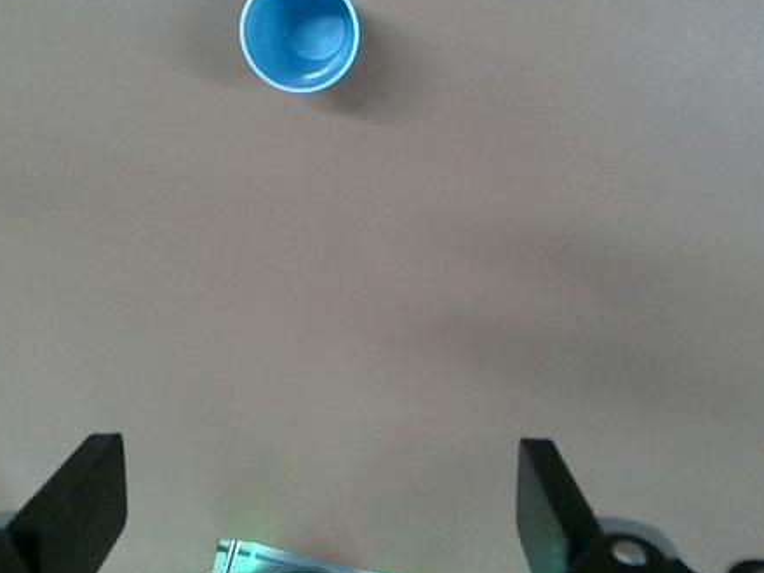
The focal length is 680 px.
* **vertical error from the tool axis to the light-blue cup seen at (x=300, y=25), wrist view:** Up: 16.1cm
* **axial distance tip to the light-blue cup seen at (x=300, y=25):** 40.1cm
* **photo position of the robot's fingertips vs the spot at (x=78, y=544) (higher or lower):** Higher
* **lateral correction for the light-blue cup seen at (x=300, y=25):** Left
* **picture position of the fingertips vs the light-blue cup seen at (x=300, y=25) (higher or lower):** Lower
